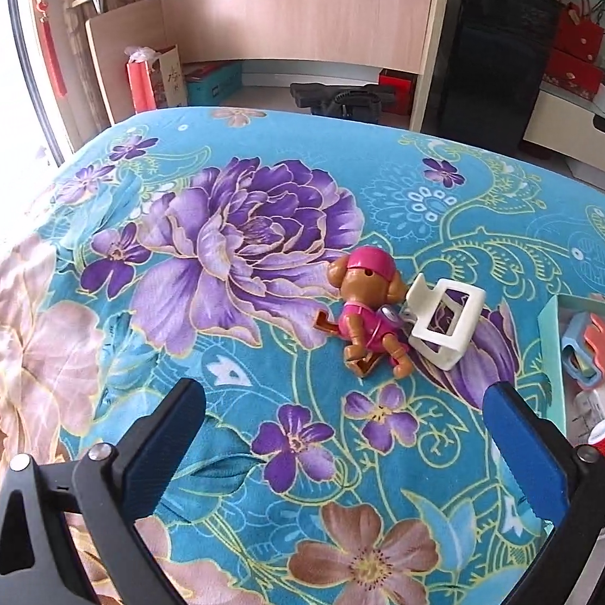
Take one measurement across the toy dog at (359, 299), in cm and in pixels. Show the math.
Real size ≈ 7.6 cm
Endpoints: (355, 250), (366, 375)
Size in the image = sqrt((366 - 355)^2 + (375 - 250)^2) = 125 px
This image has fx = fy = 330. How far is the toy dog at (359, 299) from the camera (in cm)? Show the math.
Distance = focal length * real size / size in the image = 330 * 7.6 / 125 = 20.1 cm
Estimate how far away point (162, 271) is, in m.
0.23
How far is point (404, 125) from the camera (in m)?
1.17
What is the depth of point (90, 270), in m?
0.22
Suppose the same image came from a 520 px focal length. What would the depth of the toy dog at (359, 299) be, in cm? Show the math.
Distance = focal length * real size / size in the image = 520 * 7.6 / 125 = 31.6 cm
